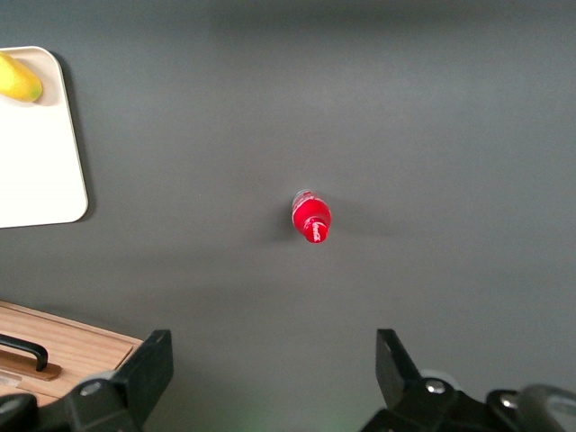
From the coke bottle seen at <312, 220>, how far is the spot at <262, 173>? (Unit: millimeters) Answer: approx. 193 millimeters
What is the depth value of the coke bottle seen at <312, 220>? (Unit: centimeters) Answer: approx. 39.9 centimeters
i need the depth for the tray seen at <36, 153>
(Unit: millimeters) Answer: approx. 546 millimeters
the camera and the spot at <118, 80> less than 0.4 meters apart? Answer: nope
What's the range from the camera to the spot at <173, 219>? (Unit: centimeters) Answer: approx. 57.3 centimeters
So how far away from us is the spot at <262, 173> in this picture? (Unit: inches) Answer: approx. 22.1 inches
